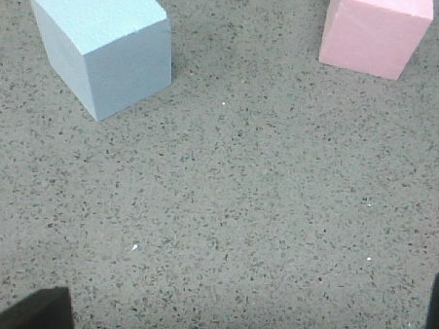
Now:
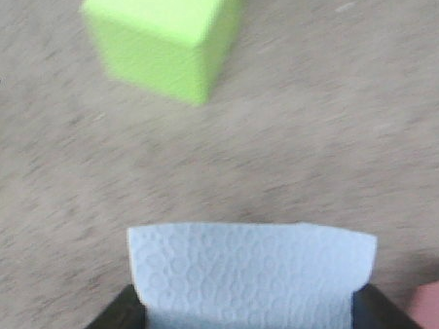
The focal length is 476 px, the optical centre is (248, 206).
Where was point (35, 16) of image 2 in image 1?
out of view
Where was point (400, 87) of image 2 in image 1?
out of view
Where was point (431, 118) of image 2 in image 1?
out of view
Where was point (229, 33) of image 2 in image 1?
out of view
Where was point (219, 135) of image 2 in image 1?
out of view
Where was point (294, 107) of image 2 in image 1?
out of view
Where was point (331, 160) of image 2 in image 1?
out of view
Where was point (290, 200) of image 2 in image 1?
out of view
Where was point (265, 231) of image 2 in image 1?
out of view
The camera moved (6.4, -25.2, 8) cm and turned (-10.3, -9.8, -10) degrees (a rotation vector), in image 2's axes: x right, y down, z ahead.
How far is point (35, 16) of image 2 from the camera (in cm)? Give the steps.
Same point in image 1: out of view, so can't triangulate
Estimated depth ≈ 29.8 cm
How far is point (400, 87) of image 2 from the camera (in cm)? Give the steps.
Same point in image 1: out of view, so can't triangulate
Estimated depth ≈ 29.5 cm
